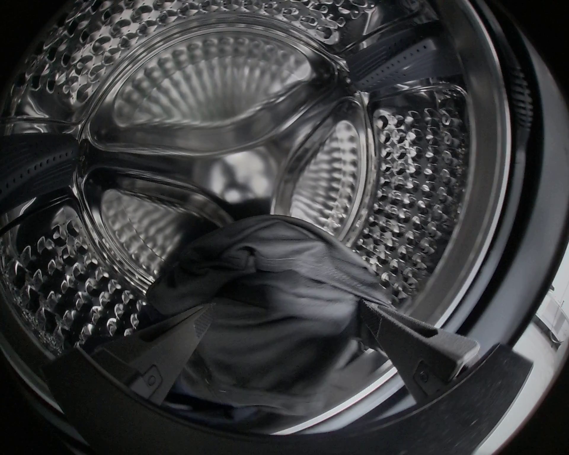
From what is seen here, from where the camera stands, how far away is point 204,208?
0.173m

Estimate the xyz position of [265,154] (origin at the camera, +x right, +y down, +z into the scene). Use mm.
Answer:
(-22, -86, 171)

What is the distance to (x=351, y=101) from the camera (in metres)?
0.181

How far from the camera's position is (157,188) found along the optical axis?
150mm

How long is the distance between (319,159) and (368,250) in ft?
0.571

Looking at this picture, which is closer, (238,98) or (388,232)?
(238,98)

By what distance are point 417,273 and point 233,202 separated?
260 mm

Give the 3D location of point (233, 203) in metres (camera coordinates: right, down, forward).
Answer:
(-0.061, -0.029, 0.179)

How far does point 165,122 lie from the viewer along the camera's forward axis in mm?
125

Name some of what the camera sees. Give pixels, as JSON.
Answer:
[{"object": "steel drum", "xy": [224, 89]}, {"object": "dark grey garment", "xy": [273, 284]}]

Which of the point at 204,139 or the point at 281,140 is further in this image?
the point at 281,140

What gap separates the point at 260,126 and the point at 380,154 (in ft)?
0.614

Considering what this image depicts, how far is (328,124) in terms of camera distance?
196 mm

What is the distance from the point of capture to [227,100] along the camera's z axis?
13.7 centimetres

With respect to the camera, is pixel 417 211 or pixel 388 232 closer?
pixel 417 211

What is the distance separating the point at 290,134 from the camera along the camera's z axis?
174 millimetres

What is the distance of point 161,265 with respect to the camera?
0.192m

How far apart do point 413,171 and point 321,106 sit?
15.6 cm
